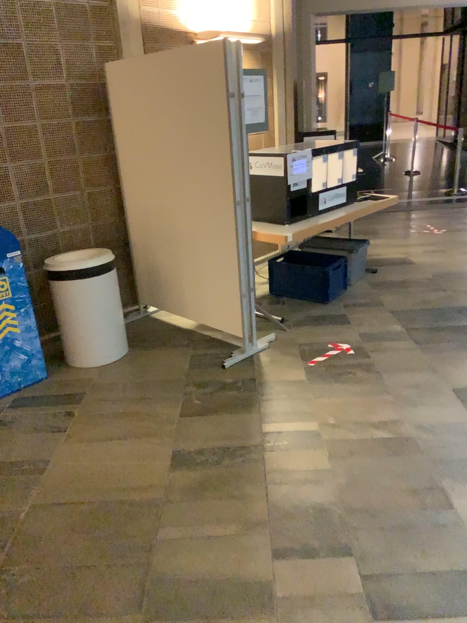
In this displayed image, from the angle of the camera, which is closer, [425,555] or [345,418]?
[425,555]

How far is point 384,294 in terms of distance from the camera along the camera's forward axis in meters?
4.39

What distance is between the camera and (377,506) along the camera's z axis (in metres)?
2.12

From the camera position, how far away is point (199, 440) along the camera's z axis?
2646mm

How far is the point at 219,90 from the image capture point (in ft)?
9.66

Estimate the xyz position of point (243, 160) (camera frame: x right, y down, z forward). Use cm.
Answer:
(7, -89, 318)

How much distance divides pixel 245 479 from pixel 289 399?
0.72 m

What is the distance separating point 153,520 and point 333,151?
10.6ft

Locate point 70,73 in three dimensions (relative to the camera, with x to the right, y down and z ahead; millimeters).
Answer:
(-1144, -1636, 3639)

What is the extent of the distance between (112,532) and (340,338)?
213cm

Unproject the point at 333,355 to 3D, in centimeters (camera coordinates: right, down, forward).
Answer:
(67, 34, 342)

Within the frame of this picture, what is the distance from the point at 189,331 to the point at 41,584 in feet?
7.40

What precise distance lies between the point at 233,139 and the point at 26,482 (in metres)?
2.16

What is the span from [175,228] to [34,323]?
1.14 meters

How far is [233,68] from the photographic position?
293 cm

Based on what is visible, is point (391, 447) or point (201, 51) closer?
point (391, 447)

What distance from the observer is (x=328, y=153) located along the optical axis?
4.21m

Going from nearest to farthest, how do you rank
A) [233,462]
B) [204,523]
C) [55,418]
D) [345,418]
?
[204,523]
[233,462]
[345,418]
[55,418]

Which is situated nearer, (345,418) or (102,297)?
(345,418)

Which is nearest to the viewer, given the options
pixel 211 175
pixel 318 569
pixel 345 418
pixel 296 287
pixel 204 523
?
pixel 318 569

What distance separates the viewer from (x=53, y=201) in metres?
3.76

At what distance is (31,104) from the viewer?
350cm

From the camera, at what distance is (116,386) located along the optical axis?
3.25 meters
